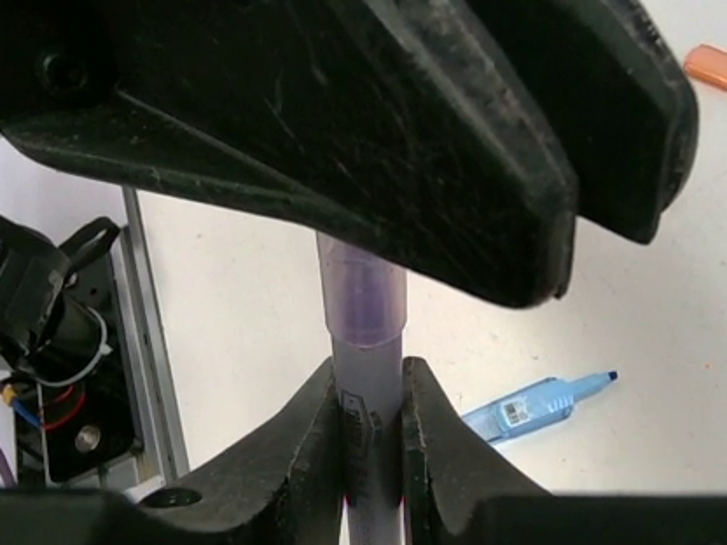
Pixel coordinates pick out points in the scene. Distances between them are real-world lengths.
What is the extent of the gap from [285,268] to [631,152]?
0.481 m

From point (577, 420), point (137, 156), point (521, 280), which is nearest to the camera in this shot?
point (521, 280)

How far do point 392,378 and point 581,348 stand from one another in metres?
0.351

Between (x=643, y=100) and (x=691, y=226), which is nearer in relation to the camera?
(x=643, y=100)

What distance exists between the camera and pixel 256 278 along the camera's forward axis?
0.539 m

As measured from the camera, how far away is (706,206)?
45.8 centimetres

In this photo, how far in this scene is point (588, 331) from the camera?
1.437 ft

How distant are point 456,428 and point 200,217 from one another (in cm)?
51.7

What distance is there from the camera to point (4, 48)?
91 mm

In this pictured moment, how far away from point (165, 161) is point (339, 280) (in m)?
0.029

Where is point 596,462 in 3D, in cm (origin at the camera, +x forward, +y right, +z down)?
(39.5, 13.9, 11.3)

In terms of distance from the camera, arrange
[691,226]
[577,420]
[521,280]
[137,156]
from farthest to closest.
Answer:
[691,226], [577,420], [137,156], [521,280]

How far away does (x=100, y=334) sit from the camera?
20.59 inches

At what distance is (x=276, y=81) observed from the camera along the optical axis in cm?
6.8

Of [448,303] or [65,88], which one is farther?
[448,303]

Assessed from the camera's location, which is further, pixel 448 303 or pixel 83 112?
pixel 448 303

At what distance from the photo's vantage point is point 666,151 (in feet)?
0.197

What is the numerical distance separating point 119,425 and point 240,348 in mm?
101

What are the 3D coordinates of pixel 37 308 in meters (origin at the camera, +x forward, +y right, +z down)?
(0.443, -0.206, 0.023)

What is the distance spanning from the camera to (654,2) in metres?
0.566

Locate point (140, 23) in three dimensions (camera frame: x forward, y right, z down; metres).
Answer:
(0.084, -0.026, -0.030)

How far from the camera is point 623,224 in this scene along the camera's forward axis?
6.7 cm

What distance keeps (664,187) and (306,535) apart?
0.181 feet
